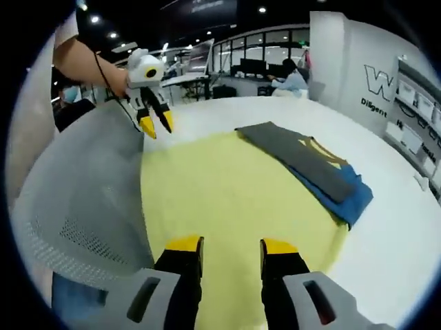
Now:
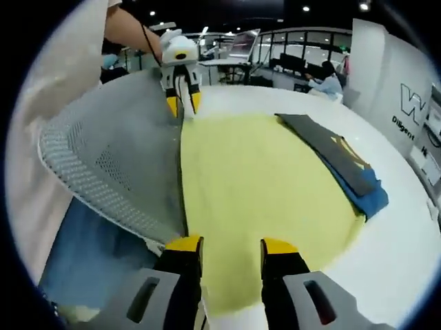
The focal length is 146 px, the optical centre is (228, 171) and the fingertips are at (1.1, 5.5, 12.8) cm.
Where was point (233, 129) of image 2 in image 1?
[193, 156]
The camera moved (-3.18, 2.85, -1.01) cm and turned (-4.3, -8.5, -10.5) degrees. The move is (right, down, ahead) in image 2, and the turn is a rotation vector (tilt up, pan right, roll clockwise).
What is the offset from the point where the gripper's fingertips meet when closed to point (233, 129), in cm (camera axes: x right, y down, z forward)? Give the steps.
Same point in image 1: (193, 156)
Lens distortion: too large to triangulate
Depth: about 30.9 cm
Right of the camera: about 1.2 cm
Down from the camera: about -9.2 cm
Offset = (right, down, depth) - fingertips = (1.2, -9.2, 30.9) - (1.1, 5.5, 12.8) = (0.1, -14.7, 18.1) cm
Would the fingertips close on that exact spot? no
